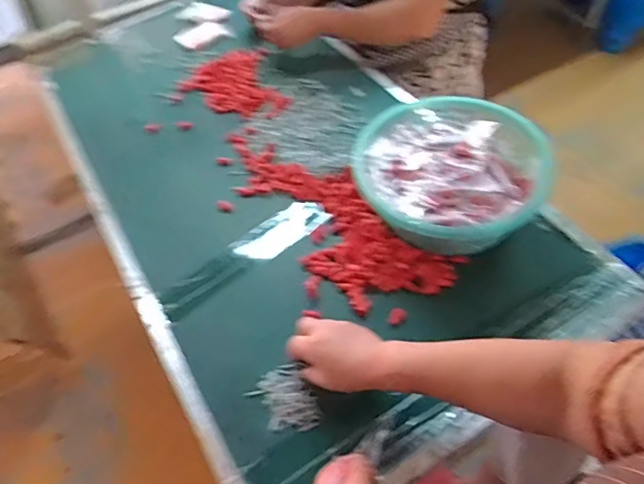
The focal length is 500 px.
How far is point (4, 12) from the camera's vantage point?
1.307 meters

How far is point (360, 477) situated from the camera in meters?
0.518

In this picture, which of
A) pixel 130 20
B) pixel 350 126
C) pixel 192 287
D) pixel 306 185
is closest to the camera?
pixel 192 287

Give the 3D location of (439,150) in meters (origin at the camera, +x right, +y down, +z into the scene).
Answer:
(0.175, -0.135, 0.747)

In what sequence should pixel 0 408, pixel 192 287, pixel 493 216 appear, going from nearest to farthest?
pixel 493 216
pixel 192 287
pixel 0 408

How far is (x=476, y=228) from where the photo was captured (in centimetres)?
64.6

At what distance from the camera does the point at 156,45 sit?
1.144m

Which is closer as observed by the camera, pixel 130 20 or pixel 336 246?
pixel 336 246

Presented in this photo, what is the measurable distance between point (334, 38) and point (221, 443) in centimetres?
84.6

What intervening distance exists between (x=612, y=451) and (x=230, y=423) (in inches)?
16.44

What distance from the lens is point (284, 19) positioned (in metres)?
1.094

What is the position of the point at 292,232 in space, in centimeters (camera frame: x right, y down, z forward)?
(-4.9, -1.5, 82.7)

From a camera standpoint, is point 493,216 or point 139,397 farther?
point 139,397

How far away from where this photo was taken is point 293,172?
33.54 inches

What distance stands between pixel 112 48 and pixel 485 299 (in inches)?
40.11

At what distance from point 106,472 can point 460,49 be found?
4.475 feet

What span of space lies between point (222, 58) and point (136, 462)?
3.362 feet

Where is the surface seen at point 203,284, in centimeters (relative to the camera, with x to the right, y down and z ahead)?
(-17.8, 6.3, 75.3)

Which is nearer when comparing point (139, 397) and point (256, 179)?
point (256, 179)

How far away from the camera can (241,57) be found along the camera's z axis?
1.106 metres

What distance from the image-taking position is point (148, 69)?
1.091m

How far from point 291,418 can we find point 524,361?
286 mm

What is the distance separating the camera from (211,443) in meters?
0.617
